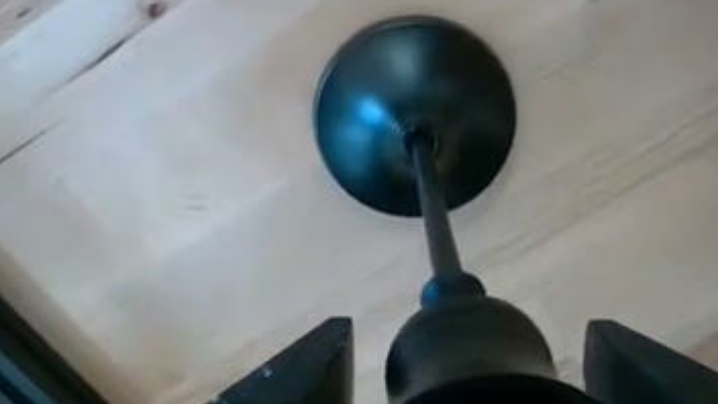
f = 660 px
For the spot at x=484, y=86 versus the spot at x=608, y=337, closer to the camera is the spot at x=608, y=337.
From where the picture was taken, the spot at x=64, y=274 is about 25.0 centimetres away.
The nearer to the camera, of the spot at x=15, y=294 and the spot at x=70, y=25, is the spot at x=70, y=25.
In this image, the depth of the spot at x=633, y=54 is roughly 21.6 centimetres.
